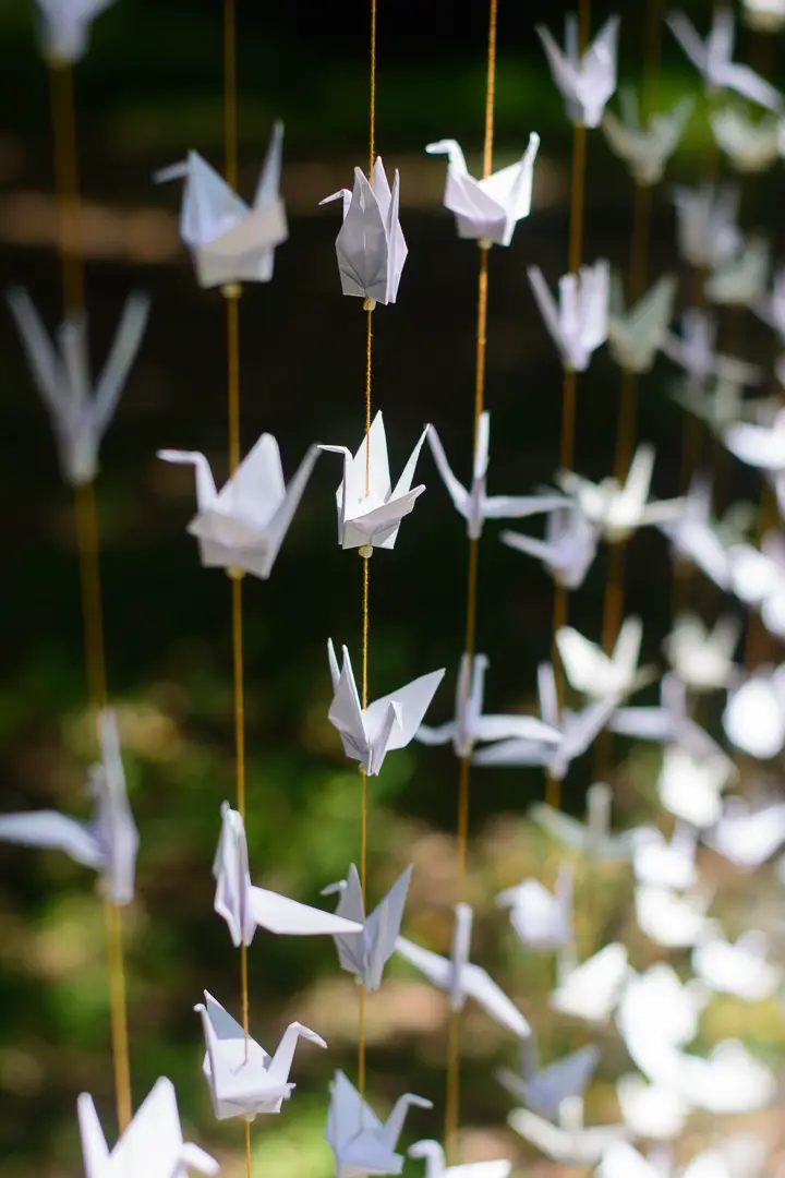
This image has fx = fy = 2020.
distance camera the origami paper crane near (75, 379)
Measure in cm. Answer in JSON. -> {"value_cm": 69.2}
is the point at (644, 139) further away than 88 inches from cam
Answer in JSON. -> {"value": false}
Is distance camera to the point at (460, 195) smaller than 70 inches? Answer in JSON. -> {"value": true}
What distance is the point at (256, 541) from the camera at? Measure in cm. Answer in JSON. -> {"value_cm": 71.3}
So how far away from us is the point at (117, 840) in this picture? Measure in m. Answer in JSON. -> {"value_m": 0.732}
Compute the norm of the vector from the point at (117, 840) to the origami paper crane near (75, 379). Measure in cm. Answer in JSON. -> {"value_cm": 16.8}
